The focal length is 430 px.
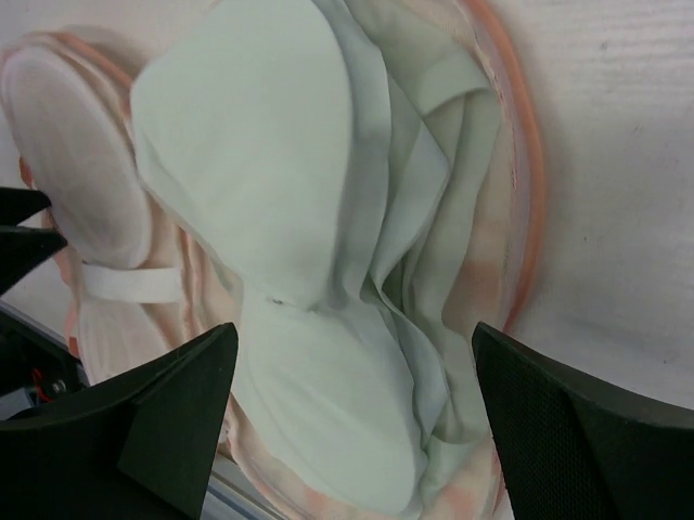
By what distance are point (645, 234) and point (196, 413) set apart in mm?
150

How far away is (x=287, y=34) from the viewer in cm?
15.4

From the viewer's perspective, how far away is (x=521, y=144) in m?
0.154

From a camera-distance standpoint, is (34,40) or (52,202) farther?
(52,202)

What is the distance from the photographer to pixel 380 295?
19.4 cm

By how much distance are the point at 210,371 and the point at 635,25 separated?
162 mm

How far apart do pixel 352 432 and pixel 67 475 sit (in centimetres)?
16.5

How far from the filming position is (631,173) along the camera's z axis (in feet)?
0.454

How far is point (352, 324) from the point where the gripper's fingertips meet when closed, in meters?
0.045

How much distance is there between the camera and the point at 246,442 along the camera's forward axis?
0.307 metres

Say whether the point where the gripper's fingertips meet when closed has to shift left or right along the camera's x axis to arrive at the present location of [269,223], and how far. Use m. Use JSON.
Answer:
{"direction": "left", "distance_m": 0.036}

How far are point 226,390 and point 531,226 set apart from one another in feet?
0.403

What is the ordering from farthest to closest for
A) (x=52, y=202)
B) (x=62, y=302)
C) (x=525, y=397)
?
(x=62, y=302)
(x=52, y=202)
(x=525, y=397)

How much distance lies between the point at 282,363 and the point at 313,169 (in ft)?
0.357

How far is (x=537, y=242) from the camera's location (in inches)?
6.32

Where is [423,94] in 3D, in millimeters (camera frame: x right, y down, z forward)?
(27, -68, 167)

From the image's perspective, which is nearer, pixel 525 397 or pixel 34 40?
pixel 525 397

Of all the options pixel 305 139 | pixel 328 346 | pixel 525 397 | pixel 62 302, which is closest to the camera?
pixel 525 397

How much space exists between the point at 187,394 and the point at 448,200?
12.1 centimetres

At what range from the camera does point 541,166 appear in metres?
0.152

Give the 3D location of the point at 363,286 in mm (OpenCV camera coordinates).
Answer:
(4, 9, 193)

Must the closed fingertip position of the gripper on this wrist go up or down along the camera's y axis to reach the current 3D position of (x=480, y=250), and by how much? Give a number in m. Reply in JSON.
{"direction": "up", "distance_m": 0.024}

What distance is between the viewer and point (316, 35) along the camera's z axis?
5.82 inches

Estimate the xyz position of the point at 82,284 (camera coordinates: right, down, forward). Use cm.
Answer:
(-22.4, 1.4, 34.7)

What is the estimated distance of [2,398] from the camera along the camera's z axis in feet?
1.559

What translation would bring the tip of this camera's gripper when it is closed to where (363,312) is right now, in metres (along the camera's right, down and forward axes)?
(0.005, 0.003, 0.043)

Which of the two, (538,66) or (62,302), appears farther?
(62,302)
